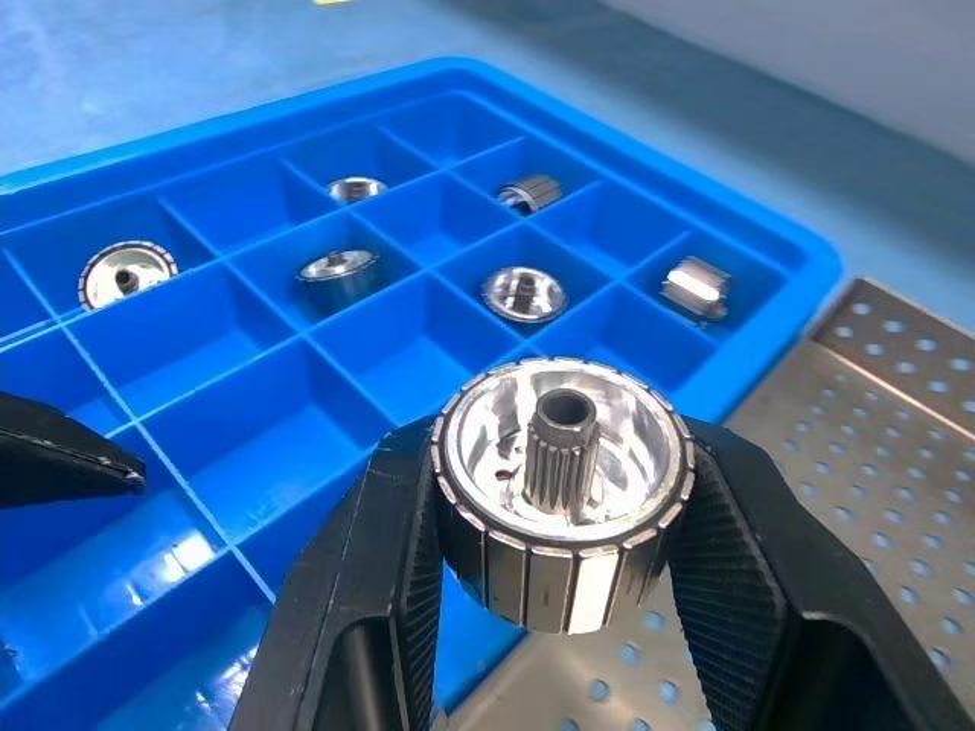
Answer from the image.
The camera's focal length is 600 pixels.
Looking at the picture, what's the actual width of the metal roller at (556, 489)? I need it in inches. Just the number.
1.2
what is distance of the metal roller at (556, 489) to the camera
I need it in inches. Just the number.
3.0
